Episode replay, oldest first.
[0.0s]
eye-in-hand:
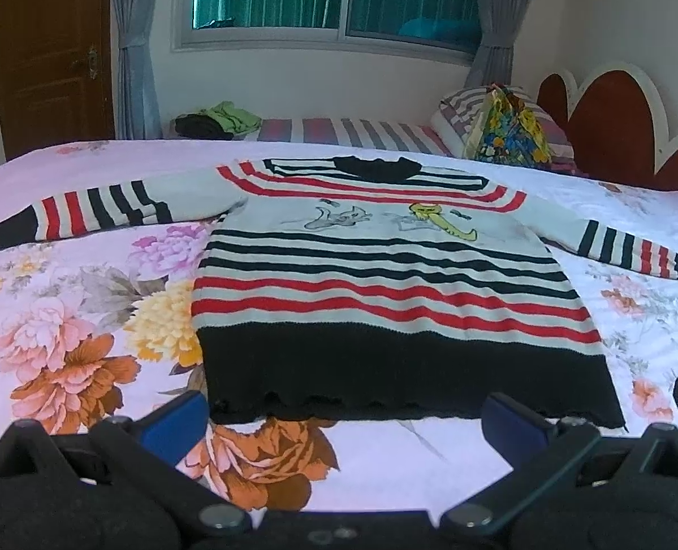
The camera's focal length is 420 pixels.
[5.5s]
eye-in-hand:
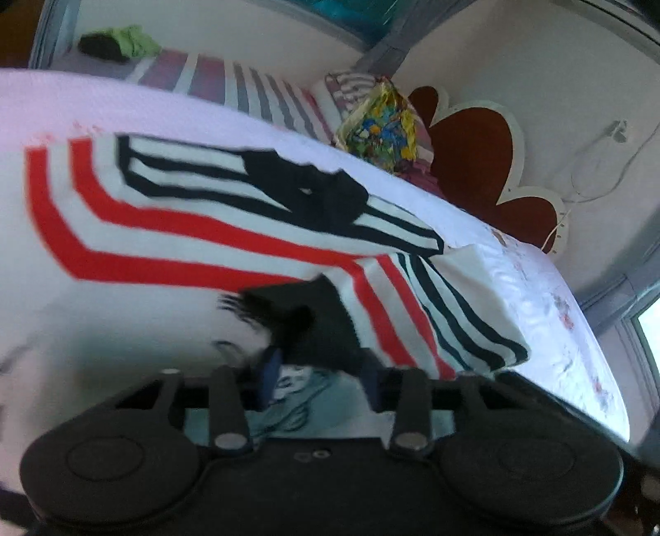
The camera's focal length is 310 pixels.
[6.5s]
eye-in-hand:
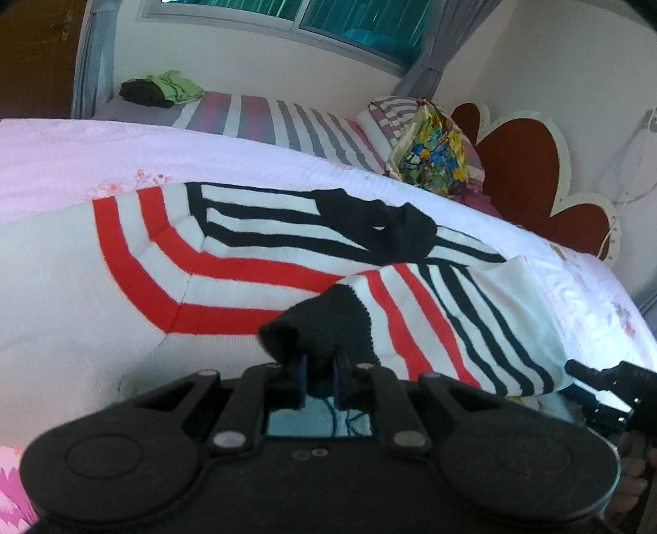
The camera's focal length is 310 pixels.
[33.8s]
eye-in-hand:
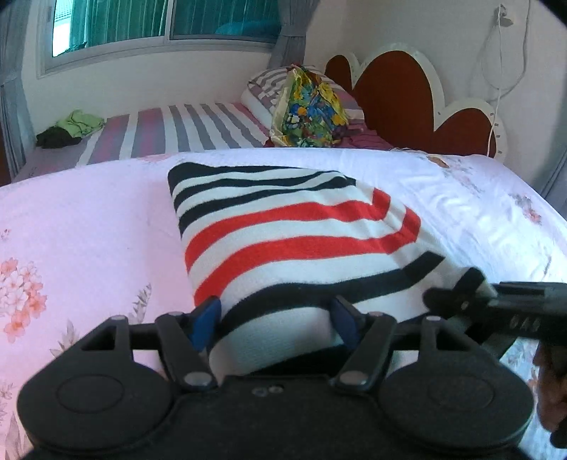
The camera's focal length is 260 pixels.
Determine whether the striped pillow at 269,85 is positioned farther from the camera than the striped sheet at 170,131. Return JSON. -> {"result": true}
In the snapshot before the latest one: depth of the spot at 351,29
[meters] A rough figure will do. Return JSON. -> {"result_m": 1.5}
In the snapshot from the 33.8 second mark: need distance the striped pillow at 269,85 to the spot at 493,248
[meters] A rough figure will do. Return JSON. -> {"result_m": 1.4}
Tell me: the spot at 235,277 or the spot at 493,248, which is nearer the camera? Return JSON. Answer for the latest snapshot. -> {"result": "spot at 235,277"}
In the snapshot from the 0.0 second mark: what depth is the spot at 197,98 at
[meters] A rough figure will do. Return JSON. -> {"result_m": 2.1}
